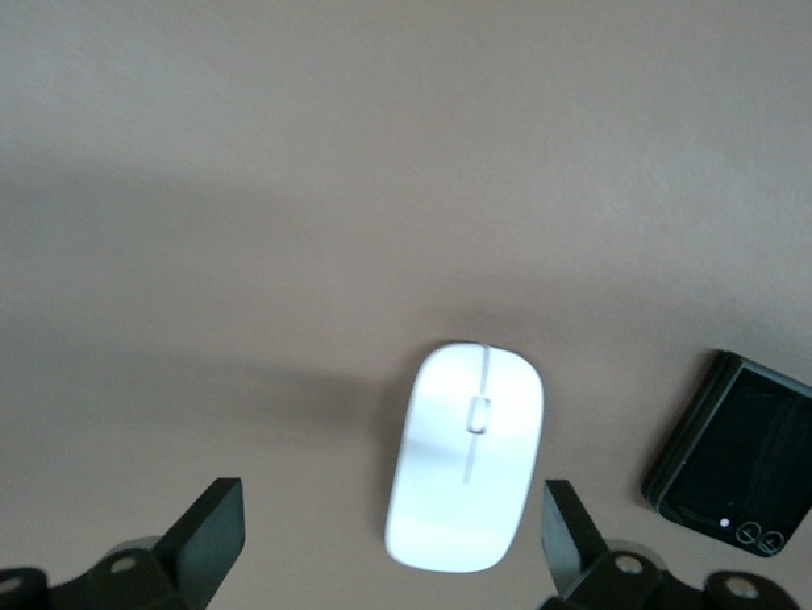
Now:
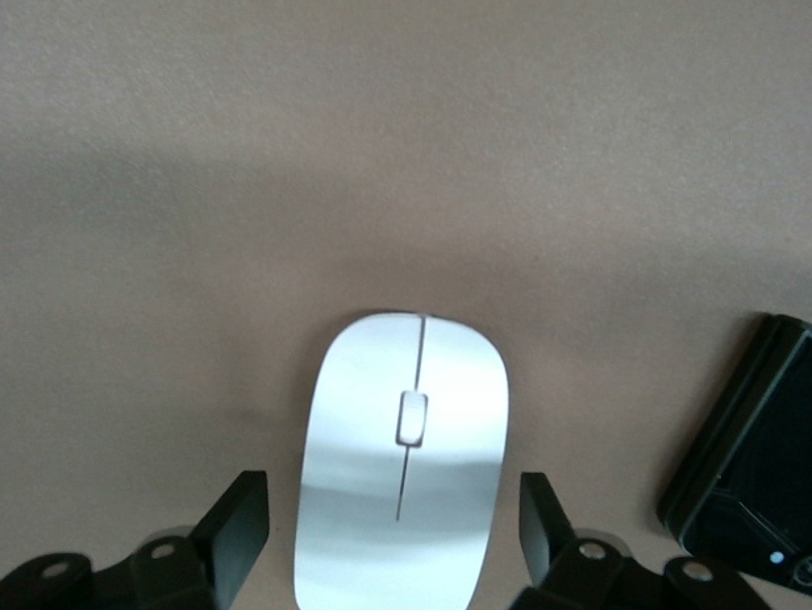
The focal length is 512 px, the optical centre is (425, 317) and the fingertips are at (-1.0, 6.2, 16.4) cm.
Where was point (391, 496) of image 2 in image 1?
[461, 466]
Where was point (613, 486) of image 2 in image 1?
[610, 470]
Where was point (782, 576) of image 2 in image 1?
[728, 536]
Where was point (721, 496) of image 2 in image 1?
[686, 476]
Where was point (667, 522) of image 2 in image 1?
[648, 496]
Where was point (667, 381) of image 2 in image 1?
[650, 395]
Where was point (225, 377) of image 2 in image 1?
[345, 381]
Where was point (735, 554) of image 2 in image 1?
[695, 519]
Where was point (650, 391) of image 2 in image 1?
[638, 402]
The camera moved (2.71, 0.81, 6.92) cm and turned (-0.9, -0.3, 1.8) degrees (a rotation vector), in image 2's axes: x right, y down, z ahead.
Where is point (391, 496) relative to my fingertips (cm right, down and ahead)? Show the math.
In image 1: (461, 466)
Lens distortion: small
Without the rotation = (461, 466) rotated by (0.9, 0.3, -1.8) degrees = (468, 456)
Parallax in x = 468 - 391 = 77 px
Pixels from centre = 468 - 425 = 43 px
Depth = (focal length * move right - pixels from centre * move ahead) / parallax = (512 * 2.71 - 43 * 6.92) / 77 = (1387.52 - 297.56) / 77 = 1089.96 / 77 = 14.2 cm
Right of the camera = (x - centre x) * depth / focal length = (391 - 425) * 14.2 / 512 = -0.9 cm
Down from the camera = (y - centre y) * depth / focal length = (496 - 317) * 14.2 / 512 = 5.0 cm
From the fingertips = (right, down, depth) - fingertips = (-0.9, 5.0, 14.2) - (-1.0, 6.2, 16.4) = (0.1, -1.2, -2.2) cm
Between the fingers? maybe
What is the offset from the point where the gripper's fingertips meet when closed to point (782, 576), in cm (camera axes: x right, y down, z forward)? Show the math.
In image 1: (728, 536)
Lens distortion: small
Without the rotation = (728, 536) rotated by (0.9, 0.3, -1.8) degrees = (736, 518)
Parallax in y = 518 - 576 = -58 px
Pixels from centre = 518 - 317 = 201 px
Depth = (focal length * move down - pixels from centre * move ahead) / parallax = (512 * 0.81 - 201 * 6.92) / (-58) = (414.72 - 1390.92) / (-58) = -976.2 / (-58) = 16.8 cm
Right of the camera: about 11.9 cm
Down from the camera: about 8.6 cm
From the fingertips = (right, down, depth) - fingertips = (11.9, 8.6, 16.8) - (-1.0, 6.2, 16.4) = (12.9, 2.4, 0.4) cm
Between the fingers? no
